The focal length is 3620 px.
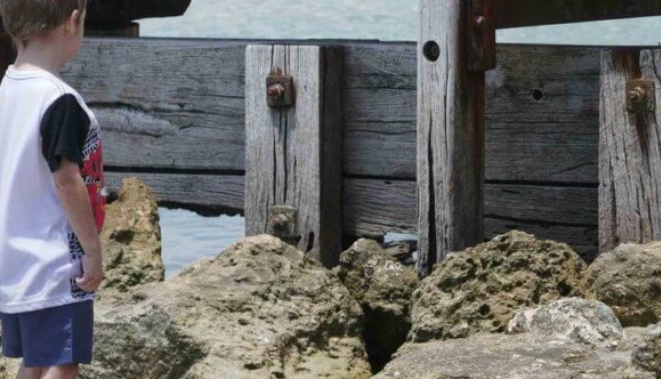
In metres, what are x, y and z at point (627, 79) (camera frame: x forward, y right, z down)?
(12.50, 1.02, -0.38)

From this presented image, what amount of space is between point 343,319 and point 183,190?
250cm

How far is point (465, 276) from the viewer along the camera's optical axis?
1192cm

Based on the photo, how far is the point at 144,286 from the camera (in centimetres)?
1253

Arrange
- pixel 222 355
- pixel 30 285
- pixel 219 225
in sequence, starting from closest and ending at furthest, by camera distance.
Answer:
pixel 30 285, pixel 222 355, pixel 219 225

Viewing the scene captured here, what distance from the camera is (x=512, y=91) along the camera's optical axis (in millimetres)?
13438

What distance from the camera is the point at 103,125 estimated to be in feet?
48.6

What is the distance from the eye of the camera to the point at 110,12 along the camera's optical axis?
720 inches

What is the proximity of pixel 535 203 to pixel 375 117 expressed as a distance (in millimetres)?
756

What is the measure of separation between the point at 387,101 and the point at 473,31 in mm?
1228

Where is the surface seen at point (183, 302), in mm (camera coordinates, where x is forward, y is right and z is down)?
(11971, -486, 375)

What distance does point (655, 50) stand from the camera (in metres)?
12.4

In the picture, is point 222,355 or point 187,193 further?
point 187,193

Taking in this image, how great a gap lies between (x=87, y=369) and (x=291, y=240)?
6.04 ft

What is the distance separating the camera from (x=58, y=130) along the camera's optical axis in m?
9.24

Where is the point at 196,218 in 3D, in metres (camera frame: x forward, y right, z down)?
(27.63, -1.02, 0.22)

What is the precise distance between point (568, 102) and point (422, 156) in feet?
2.62

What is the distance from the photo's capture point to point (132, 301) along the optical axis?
1223 centimetres

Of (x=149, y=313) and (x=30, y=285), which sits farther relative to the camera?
(x=149, y=313)

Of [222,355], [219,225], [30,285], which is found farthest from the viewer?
[219,225]

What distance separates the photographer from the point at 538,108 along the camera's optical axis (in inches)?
525

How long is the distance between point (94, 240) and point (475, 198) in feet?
11.6

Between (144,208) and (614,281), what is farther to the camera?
(144,208)
